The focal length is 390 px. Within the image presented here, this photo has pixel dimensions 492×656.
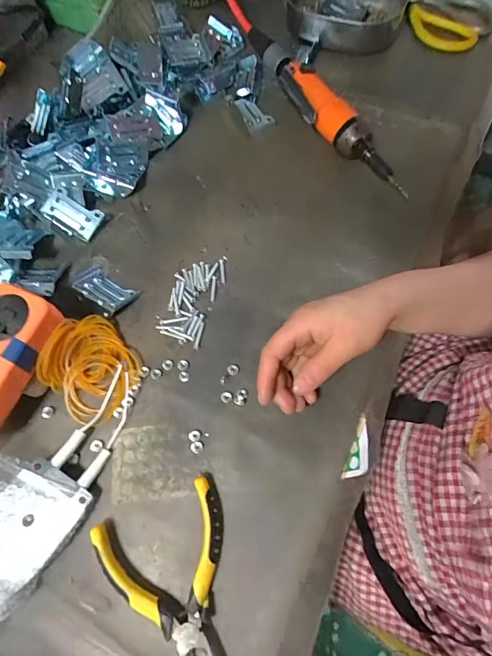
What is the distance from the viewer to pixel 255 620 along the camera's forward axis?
0.939 feet

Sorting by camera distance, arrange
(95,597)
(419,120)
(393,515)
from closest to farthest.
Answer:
1. (95,597)
2. (393,515)
3. (419,120)

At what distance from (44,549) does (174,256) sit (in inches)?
11.18

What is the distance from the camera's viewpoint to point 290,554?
0.303 metres

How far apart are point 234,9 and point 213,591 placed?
2.082 feet

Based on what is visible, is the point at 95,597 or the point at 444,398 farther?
the point at 444,398

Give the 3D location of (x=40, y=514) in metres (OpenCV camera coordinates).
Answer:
(-0.160, 0.146, 0.301)

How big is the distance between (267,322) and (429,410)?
179mm

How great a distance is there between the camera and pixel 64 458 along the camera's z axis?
324mm

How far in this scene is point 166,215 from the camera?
1.428 feet

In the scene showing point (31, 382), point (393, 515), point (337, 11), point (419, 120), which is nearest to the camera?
point (31, 382)

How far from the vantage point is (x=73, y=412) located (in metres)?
0.350

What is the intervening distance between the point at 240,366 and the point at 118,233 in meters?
0.211

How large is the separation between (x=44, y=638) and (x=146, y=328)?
256mm

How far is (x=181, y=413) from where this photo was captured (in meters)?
0.347

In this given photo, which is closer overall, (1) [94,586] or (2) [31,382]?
(1) [94,586]

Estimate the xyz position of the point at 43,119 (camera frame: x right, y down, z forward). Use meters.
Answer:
(-0.240, -0.247, 0.457)

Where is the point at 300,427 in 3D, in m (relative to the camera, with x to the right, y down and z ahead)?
(0.048, 0.087, 0.339)

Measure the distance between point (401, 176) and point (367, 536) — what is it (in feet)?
1.278

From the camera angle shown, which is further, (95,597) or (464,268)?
(464,268)

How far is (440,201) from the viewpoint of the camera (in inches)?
16.34

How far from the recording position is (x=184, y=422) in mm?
344

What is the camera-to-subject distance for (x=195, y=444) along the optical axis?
1.093ft
